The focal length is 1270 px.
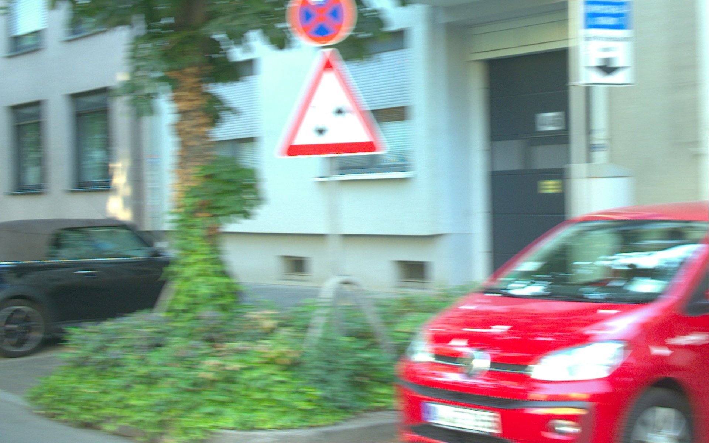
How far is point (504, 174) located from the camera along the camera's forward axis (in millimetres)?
16406

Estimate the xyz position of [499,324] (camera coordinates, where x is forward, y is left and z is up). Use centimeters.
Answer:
(691, -80, -58)

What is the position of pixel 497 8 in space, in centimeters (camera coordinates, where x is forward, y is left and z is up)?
(1551, -178, 254)

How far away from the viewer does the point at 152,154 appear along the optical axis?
74.9 feet

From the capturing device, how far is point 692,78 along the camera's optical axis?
13145 millimetres

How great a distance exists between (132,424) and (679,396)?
3.79 m

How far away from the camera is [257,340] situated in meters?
9.04

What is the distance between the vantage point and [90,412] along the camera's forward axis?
908cm

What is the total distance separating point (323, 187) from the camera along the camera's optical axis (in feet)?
60.6

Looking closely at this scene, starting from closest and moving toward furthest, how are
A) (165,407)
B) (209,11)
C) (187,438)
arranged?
(187,438), (165,407), (209,11)

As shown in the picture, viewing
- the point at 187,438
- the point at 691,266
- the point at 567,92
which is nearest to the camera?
the point at 691,266

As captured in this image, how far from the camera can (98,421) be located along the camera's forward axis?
29.2 feet

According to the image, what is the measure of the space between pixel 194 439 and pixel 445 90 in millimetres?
9172

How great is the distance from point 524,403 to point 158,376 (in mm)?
3348

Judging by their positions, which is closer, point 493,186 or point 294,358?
point 294,358

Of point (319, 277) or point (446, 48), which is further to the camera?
point (319, 277)

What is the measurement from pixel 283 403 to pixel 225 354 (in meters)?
1.30

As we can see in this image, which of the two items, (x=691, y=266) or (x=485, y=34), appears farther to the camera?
(x=485, y=34)

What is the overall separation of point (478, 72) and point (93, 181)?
11462mm

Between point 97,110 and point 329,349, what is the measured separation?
691 inches

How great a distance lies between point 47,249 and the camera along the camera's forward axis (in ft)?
44.8

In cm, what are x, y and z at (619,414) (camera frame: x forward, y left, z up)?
(613, -130, -95)

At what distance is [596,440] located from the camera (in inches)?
240
